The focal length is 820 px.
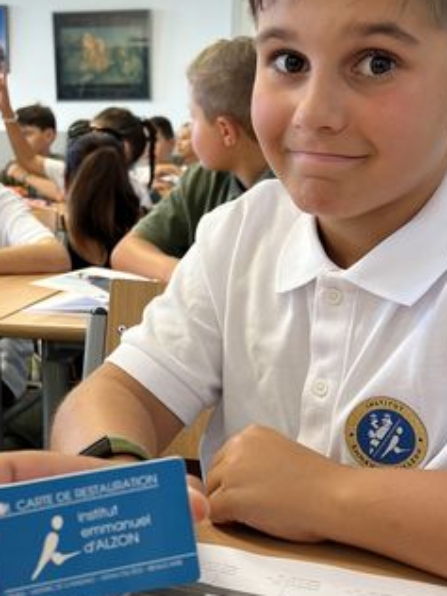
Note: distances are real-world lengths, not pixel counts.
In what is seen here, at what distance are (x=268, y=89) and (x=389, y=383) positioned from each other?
323 mm

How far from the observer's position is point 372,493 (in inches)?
25.6

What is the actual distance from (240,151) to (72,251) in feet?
2.75

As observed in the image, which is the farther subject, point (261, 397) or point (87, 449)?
point (261, 397)

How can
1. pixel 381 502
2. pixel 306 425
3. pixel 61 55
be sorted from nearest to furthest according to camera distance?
pixel 381 502 → pixel 306 425 → pixel 61 55

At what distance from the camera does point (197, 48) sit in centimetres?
753

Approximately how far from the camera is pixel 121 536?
0.48 metres

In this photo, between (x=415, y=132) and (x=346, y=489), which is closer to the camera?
(x=346, y=489)

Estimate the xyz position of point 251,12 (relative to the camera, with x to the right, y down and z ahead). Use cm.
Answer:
(3, -30, 89)

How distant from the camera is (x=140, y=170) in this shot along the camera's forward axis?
5749 millimetres

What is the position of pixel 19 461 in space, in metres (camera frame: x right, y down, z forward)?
(-0.14, 0.11, 0.56)

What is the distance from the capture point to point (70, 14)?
7546mm

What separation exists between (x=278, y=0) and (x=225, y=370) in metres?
0.42

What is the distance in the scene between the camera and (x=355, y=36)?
0.76 m

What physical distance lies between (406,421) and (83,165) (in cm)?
196

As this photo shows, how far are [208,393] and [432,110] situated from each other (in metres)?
0.42

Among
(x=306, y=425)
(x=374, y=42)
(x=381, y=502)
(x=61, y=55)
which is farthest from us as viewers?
(x=61, y=55)

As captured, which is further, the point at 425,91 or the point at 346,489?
the point at 425,91

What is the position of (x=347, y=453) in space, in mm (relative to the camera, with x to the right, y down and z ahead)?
(131, 165, 861)

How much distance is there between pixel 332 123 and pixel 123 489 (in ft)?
1.42

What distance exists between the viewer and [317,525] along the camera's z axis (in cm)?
66

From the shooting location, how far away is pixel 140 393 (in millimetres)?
952

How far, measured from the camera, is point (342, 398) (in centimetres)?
88
